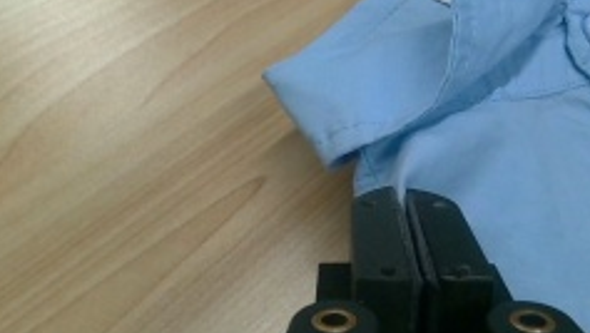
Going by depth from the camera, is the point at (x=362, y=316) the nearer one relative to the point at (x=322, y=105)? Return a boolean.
True
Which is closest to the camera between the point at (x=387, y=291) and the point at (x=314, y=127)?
The point at (x=387, y=291).
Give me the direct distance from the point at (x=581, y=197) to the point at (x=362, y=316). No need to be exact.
89 millimeters.
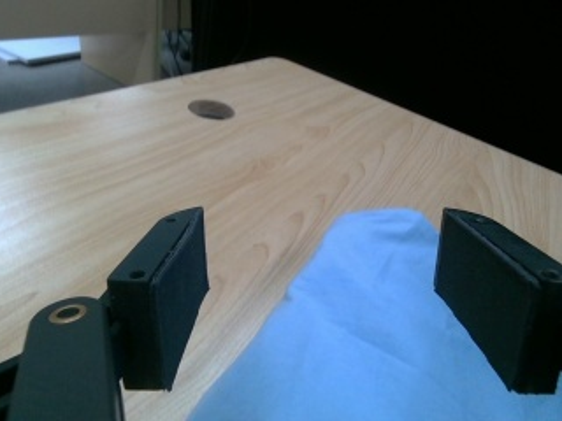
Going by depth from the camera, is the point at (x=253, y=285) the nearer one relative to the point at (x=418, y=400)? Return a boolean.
False
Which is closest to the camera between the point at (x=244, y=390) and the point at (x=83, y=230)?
The point at (x=244, y=390).
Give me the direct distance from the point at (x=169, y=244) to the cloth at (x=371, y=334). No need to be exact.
155 millimeters.
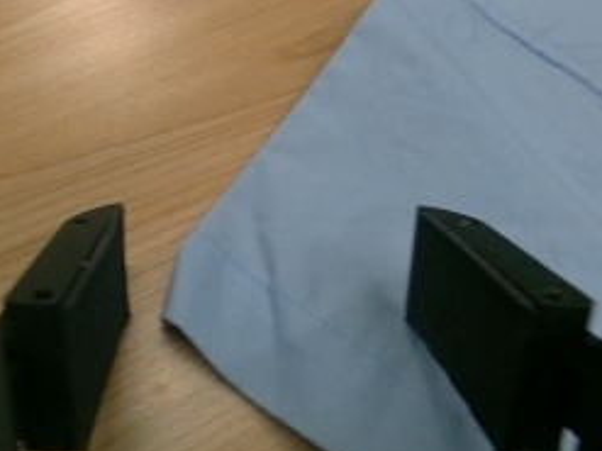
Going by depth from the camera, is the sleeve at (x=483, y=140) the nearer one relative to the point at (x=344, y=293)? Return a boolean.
False
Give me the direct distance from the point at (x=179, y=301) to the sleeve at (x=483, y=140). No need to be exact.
85 millimeters.
